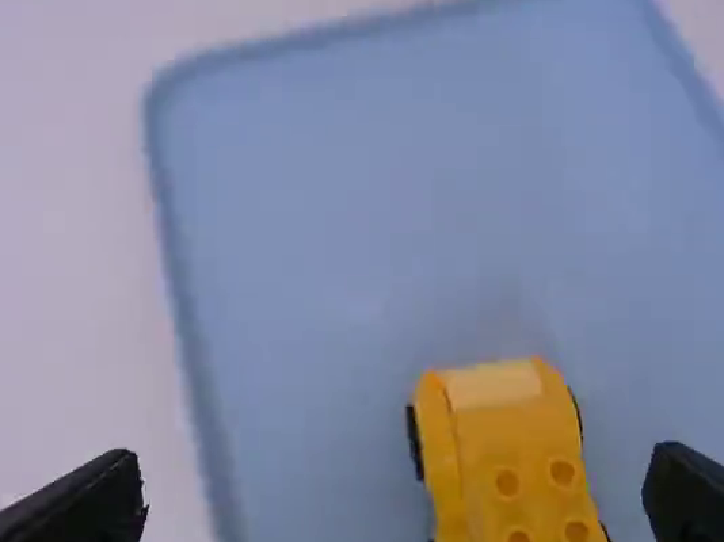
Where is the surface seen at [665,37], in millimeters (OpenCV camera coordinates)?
(156, -121, 266)

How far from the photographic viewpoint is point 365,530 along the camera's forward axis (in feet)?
0.631

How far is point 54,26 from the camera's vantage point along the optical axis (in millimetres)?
288

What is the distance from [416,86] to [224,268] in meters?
0.128

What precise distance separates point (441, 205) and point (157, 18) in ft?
0.597

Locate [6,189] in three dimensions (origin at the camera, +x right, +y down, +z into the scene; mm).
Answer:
(-166, -38, 256)

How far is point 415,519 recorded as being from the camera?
193mm

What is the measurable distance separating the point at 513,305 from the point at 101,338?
0.175 metres

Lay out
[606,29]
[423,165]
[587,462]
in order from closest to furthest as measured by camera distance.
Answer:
[587,462], [423,165], [606,29]

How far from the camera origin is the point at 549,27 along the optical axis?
272 mm

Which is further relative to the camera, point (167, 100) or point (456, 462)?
point (167, 100)

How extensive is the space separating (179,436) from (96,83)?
18.1cm

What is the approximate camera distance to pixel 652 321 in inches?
8.50

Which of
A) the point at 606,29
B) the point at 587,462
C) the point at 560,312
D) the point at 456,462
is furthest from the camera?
the point at 606,29

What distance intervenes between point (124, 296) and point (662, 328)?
23.0 cm

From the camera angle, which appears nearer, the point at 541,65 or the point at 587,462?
the point at 587,462

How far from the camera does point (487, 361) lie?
0.704 ft

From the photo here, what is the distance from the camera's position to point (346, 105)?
0.260 metres

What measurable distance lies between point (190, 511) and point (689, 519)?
18.0 centimetres

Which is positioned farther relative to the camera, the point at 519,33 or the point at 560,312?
the point at 519,33

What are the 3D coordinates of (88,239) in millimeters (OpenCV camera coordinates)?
(-123, -14, 245)

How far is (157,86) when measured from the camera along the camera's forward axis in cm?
26.8

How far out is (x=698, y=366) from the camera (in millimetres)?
209
